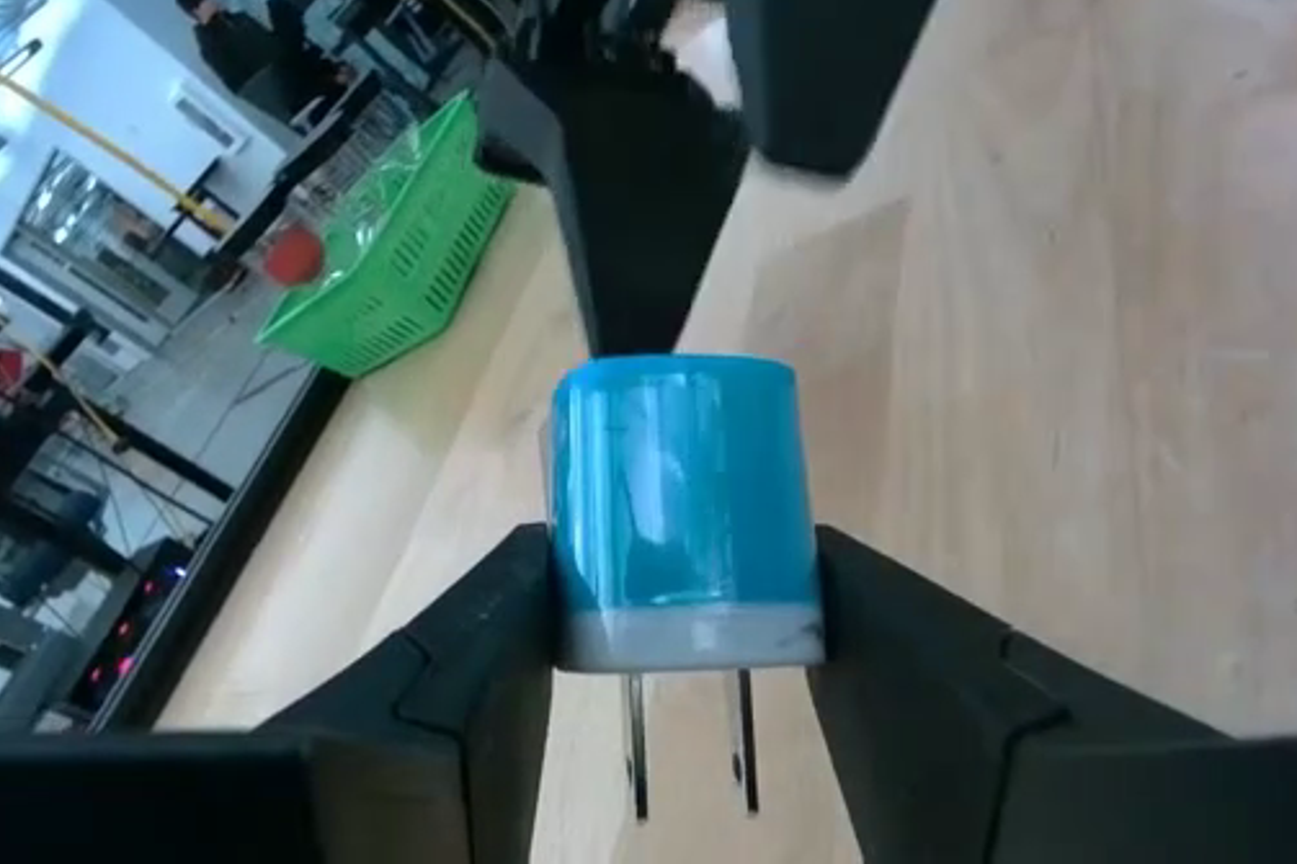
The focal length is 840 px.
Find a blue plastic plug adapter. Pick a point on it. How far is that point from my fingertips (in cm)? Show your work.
Where the fingertips would meet: pixel (671, 554), depth ~ 11.0 cm
Blue plastic plug adapter: pixel (682, 509), depth ~ 8.6 cm
Forward = object depth - fingertip depth = 8.6 - 11.0 = -2.4 cm
Right of the fingertips ~ -0.1 cm
Down from the fingertips ~ -0.9 cm
Straight-line distance = sqrt(forward**2 + right**2 + down**2) = sqrt((-2.4)**2 + (-0.1)**2 + (-0.9)**2) = 2.6 cm
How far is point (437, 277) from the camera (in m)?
0.416
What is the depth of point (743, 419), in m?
0.090
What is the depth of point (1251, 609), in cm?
11.1
